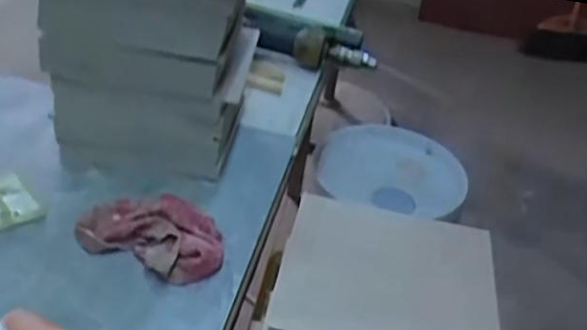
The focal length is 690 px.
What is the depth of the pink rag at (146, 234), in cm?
62.4
